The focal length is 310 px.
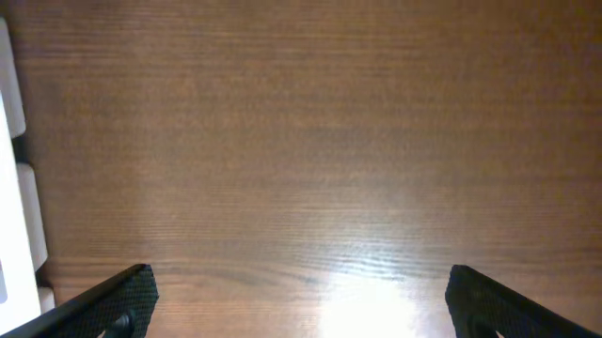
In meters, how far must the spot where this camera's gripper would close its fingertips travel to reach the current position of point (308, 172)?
0.152

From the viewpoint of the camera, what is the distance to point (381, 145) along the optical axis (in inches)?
9.50

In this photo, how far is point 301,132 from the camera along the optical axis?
0.776ft

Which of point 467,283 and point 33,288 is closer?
point 467,283

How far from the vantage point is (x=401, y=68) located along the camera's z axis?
0.230 meters

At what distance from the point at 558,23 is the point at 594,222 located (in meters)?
0.170

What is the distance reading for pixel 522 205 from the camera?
0.839 ft

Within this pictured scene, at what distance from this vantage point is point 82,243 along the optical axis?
0.247 meters

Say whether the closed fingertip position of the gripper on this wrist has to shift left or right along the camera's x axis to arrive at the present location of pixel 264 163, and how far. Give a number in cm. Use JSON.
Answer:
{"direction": "left", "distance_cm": 2.6}

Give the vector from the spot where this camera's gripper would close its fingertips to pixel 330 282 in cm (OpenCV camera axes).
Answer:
(2.8, 6.4, 16.7)

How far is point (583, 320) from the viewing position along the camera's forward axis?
0.917 ft

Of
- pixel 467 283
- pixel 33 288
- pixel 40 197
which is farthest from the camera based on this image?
pixel 40 197

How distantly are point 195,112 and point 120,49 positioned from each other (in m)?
0.068

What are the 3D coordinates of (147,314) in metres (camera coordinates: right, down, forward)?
(-0.045, 0.044, 0.091)

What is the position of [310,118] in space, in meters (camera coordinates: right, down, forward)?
(0.010, -0.038, 0.235)

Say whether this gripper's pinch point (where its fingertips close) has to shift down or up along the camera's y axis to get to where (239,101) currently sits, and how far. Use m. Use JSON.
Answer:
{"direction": "up", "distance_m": 0.085}

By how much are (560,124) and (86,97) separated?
0.370 meters

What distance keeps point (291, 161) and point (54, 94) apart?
0.600ft

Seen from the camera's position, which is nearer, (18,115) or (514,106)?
(18,115)

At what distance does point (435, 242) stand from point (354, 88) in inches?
5.80

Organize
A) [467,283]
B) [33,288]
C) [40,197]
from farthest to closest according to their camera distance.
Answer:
[40,197], [33,288], [467,283]

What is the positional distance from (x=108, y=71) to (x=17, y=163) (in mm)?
96

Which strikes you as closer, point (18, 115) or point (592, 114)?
point (18, 115)

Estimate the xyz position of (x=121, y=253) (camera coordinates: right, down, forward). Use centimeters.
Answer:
(-14.5, 7.1, 25.0)

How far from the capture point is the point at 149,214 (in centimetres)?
24.4

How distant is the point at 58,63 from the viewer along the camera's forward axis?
220mm

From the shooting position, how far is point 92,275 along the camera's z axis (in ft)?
0.828
